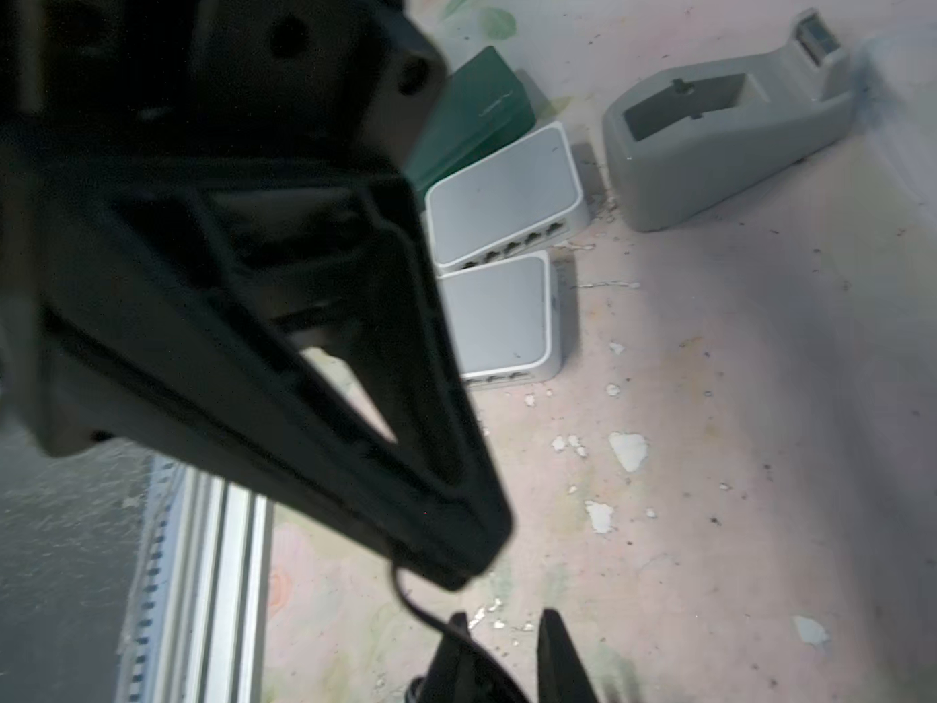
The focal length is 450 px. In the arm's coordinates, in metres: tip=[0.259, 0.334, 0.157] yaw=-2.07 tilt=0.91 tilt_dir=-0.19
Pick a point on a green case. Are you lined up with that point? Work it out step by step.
Green case: at (481, 118)
Where the gripper would land if it went straight down: (604, 597)
Offset right in the picture ~ -0.053 m
Offset up in the picture ~ 0.290 m
Picture right, in the arm's axes = (cos(yaw), sin(yaw)) = (cos(-2.07), sin(-2.07)) = (-0.479, -0.878)
Picture up, in the arm's axes = (-sin(yaw), cos(yaw)) = (0.878, -0.479)
Move = offset right * picture right + offset up * picture up = -0.053 * (-0.479, -0.878) + 0.290 * (0.878, -0.479) = (0.280, -0.092) m
Goal = tip + move = (0.259, 0.334) + (0.280, -0.092) = (0.539, 0.242) m
Distance to move = sqrt(0.280**2 + (-0.092)**2) = 0.295 m
Lined up (within 0.02 m)? 0.295 >= 0.02, so no
